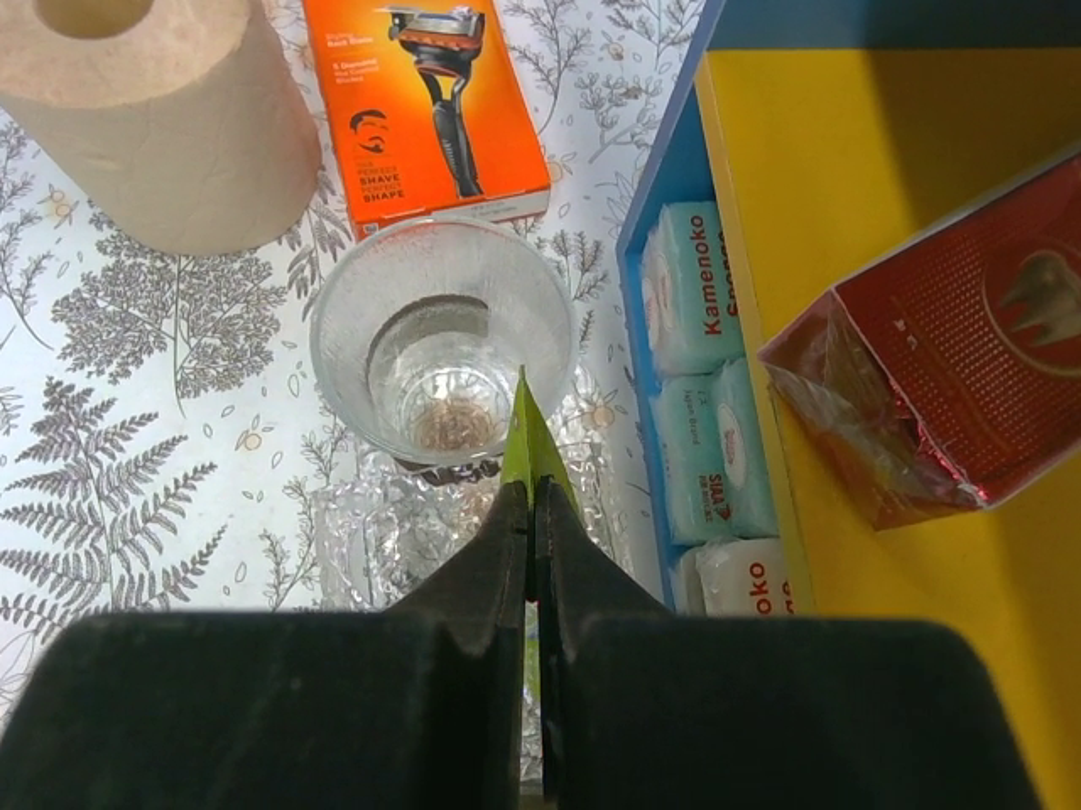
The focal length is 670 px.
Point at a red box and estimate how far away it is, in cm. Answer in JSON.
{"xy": [929, 372], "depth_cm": 13.7}
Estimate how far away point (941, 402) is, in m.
0.135
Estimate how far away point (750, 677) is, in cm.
3.2
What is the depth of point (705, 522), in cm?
27.2
